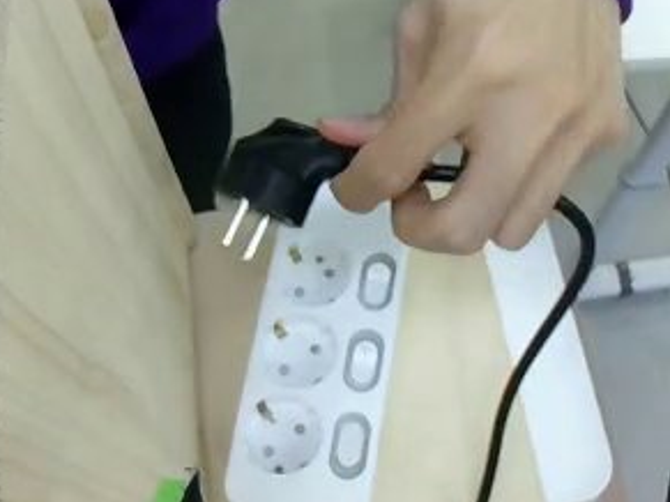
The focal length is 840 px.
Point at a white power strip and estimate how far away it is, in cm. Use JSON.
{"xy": [318, 371], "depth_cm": 39.7}
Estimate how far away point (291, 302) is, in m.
0.411
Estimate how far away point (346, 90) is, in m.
1.579
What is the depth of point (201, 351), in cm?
44.0
